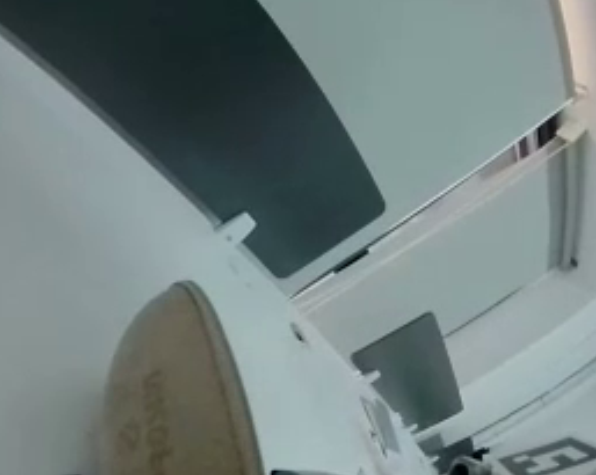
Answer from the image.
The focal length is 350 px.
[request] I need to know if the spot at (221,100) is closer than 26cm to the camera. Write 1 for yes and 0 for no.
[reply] 0
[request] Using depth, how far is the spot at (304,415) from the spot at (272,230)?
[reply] 312mm
